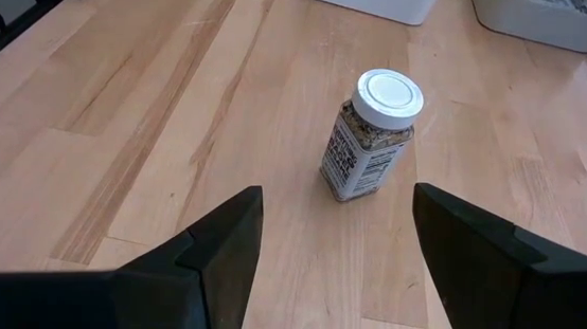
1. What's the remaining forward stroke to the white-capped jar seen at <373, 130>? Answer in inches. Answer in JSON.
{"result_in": 4.6}
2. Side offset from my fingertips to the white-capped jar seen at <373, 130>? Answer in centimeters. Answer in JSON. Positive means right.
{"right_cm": 3.5}
